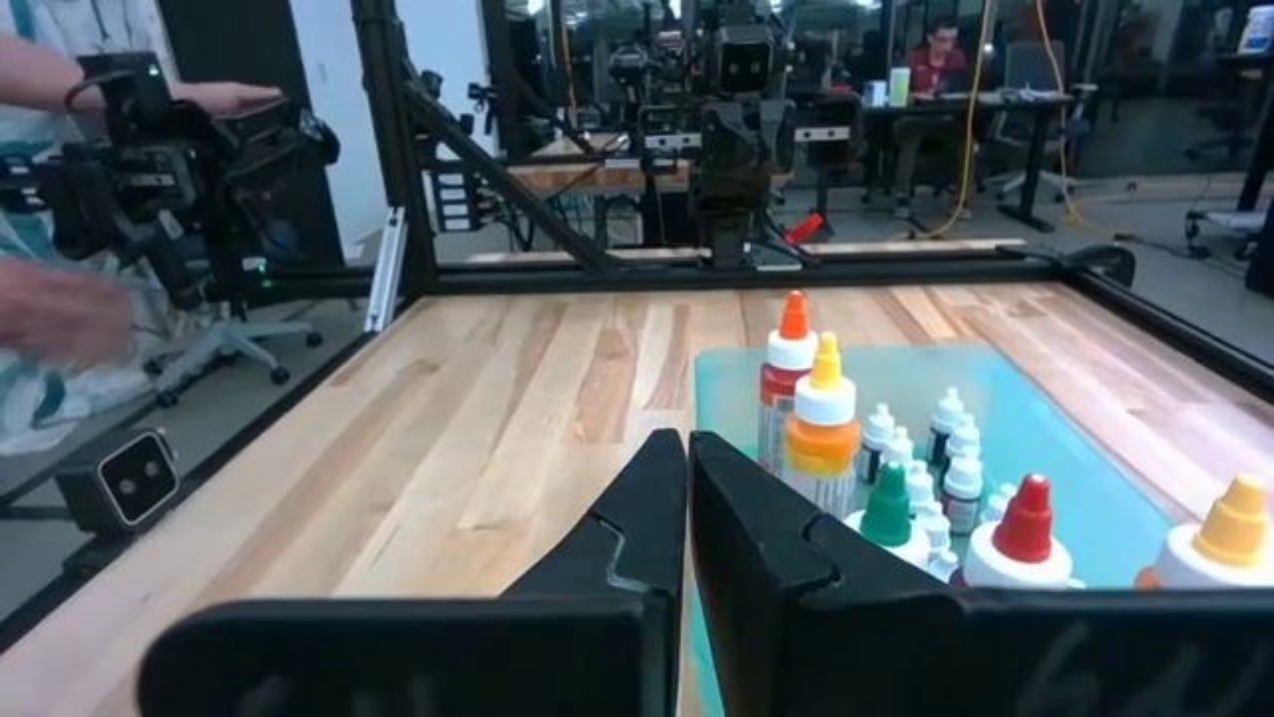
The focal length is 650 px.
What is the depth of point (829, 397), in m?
0.293
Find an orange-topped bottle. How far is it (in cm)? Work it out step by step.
Location: (825, 431)
Edge pixels: (787, 424), (859, 427)
Size in the image = √((859 - 787)² + (427 - 424)²) = 72 px
Physical size ≈ 3.2 cm
Distance = focal length × physical size / size in the image = 650 × 3.2 / 72 = 28.9 cm
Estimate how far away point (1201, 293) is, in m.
2.898
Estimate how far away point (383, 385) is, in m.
0.554
